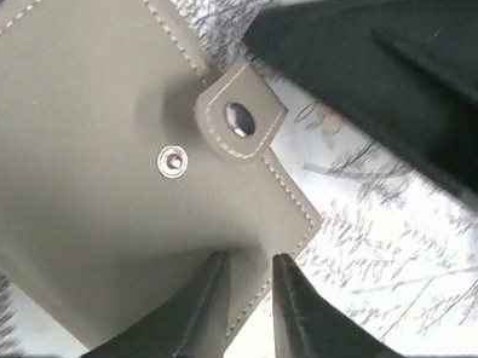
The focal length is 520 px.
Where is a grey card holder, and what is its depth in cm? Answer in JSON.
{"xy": [72, 136], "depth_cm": 12.0}
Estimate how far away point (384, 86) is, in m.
0.142
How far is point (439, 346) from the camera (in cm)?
22.4
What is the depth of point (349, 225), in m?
0.193
